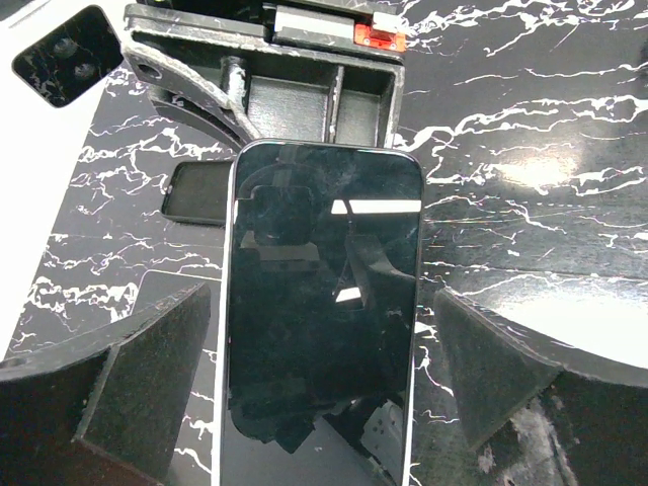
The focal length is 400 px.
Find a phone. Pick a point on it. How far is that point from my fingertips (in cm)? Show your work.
Where the fingertips would meet: pixel (320, 297), depth ≈ 14.9 cm
Phone: pixel (314, 407), depth ≈ 14.2 cm
Ahead = object depth - fingertip depth = 14.2 - 14.9 = -0.7 cm
Right of the fingertips ≈ -0.2 cm
Down from the fingertips ≈ 3.9 cm
Total distance = √(ahead² + right² + down²) = √((-0.7)² + (-0.2)² + 3.9²) = 4.0 cm
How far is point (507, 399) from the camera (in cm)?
8.9
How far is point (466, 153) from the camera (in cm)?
34.5
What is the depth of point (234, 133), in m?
0.169
